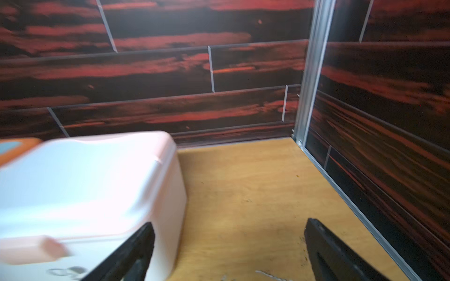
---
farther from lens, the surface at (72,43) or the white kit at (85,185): The surface at (72,43).
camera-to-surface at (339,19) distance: 371 mm.
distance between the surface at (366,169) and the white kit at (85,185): 480 mm.
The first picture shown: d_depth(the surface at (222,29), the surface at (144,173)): 214 mm.
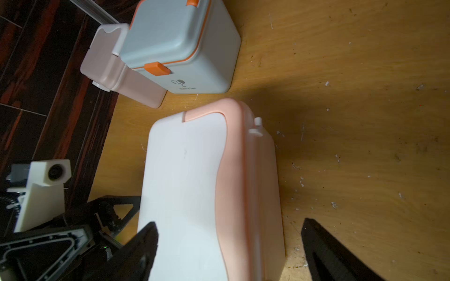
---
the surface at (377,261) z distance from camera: 194 mm.
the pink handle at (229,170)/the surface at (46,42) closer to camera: The pink handle at (229,170).
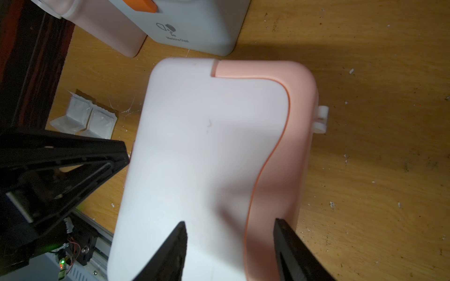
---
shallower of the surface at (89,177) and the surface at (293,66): The surface at (293,66).
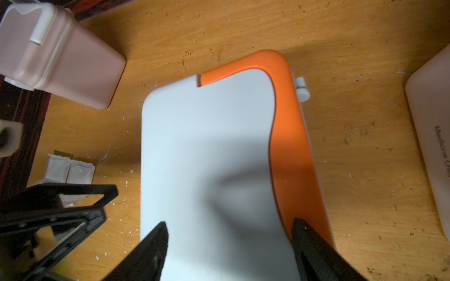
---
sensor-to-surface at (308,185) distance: 98 mm.
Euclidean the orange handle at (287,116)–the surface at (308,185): 44 mm.
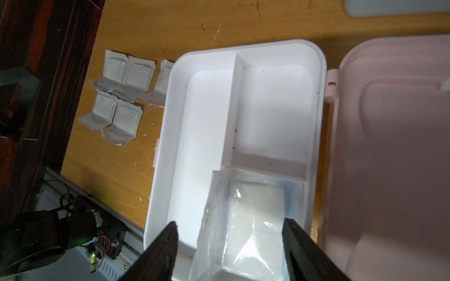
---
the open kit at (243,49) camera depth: 148 mm.
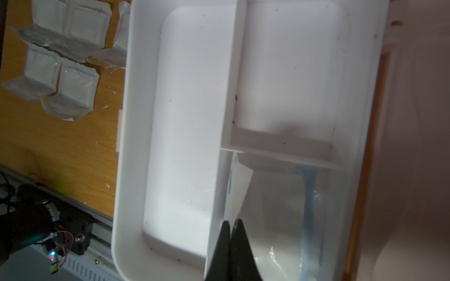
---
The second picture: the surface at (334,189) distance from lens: 231 mm.
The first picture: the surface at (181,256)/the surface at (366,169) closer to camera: The surface at (181,256).
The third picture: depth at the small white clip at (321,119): 112 mm.
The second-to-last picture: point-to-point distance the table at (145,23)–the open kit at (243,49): 401 mm.
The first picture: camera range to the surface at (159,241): 189 mm.
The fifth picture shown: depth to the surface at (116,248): 344 mm.
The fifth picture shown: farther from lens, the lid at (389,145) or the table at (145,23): The table.
